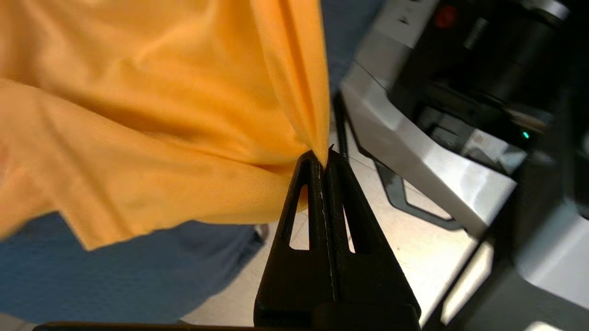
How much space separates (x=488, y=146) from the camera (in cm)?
51.6

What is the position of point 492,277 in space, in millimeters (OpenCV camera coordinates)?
(146, 80, 219)

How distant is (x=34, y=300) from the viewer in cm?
20.2

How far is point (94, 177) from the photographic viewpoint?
6.47 inches

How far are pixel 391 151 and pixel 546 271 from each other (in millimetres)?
346

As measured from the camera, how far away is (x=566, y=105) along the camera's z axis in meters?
0.216

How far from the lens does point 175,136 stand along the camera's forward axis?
0.167 metres

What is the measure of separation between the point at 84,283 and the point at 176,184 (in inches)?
4.28

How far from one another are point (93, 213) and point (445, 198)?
53.7 centimetres

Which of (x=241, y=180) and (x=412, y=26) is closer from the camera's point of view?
(x=241, y=180)

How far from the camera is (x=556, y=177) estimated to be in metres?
0.198

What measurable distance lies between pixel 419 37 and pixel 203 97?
16.31 inches

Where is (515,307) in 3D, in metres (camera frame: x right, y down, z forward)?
(0.160, 0.100, 0.214)

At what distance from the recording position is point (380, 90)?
0.486m

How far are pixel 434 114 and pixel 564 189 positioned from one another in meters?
0.344

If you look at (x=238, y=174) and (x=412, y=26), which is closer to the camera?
(x=238, y=174)

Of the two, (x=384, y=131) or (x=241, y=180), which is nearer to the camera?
(x=241, y=180)

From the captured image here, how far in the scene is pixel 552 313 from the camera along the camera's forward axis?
0.208m

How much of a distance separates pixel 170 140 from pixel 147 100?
0.080ft

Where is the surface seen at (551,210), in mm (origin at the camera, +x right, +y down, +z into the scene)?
(167, 27, 193)

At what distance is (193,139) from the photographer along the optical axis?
0.167 meters
